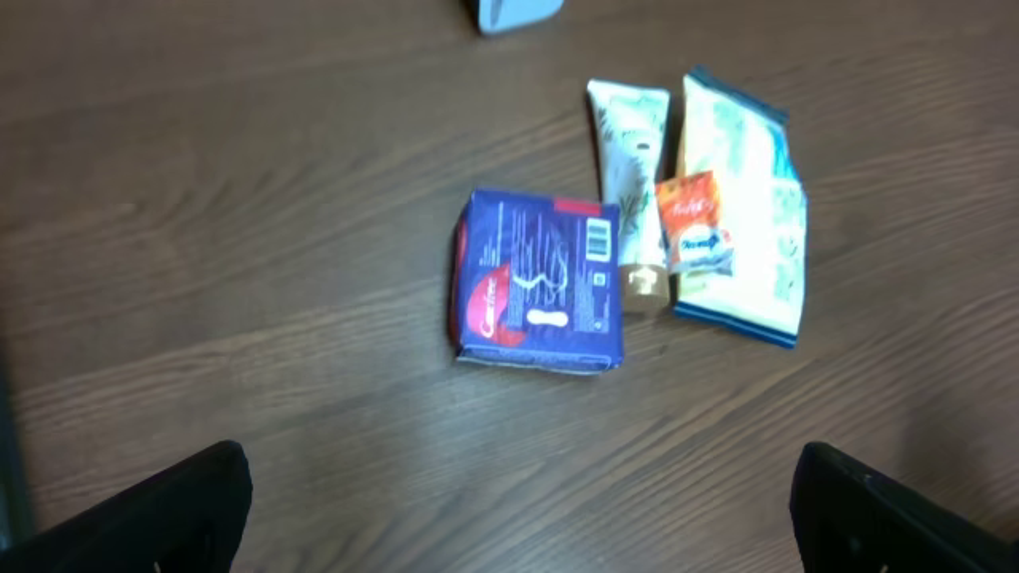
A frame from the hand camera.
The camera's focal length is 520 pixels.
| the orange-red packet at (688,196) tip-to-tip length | 8 centimeters |
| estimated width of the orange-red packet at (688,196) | 4 centimeters |
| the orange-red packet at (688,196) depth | 40 centimeters |
